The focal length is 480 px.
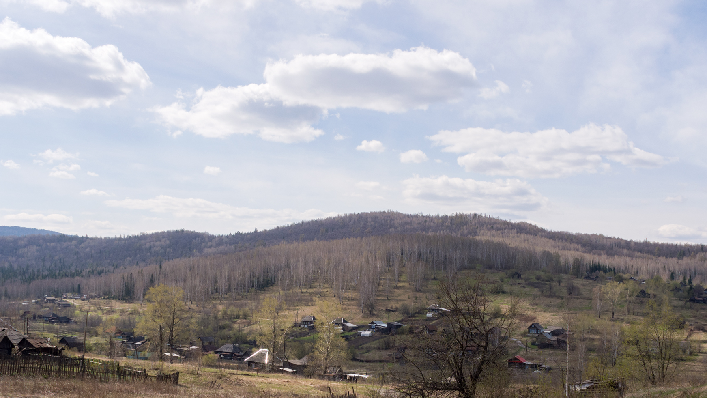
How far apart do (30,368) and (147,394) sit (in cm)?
936

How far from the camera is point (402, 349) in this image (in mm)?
22900

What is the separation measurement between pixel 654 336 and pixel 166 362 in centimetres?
5479

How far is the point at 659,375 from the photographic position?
39.8 meters

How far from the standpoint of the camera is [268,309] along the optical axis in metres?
71.9

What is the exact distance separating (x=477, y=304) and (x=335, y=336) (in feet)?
167

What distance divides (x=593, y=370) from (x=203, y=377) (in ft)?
128

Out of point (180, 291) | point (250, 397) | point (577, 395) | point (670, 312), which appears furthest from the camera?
point (180, 291)

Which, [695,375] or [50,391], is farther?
[695,375]

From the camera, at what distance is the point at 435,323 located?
27.0 m

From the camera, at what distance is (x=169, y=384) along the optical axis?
36000 millimetres

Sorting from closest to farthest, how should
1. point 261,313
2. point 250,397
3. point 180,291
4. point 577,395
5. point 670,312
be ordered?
1. point 577,395
2. point 250,397
3. point 670,312
4. point 180,291
5. point 261,313

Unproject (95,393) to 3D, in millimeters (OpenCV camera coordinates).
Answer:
(-14012, 10771, 27064)

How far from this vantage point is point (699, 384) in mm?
25607

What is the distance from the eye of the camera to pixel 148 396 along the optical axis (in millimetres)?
29348

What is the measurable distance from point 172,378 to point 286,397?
30.6ft

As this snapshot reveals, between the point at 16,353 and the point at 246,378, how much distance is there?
66.3ft

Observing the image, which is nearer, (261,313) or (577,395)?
(577,395)

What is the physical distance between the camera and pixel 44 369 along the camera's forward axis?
34.2 meters

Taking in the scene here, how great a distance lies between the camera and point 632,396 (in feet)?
72.0

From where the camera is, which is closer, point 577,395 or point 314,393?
point 577,395

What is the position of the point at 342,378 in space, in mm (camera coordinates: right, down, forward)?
(-1268, 24656, 64611)

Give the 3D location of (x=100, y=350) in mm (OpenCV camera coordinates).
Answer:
(-39307, 24083, 77995)
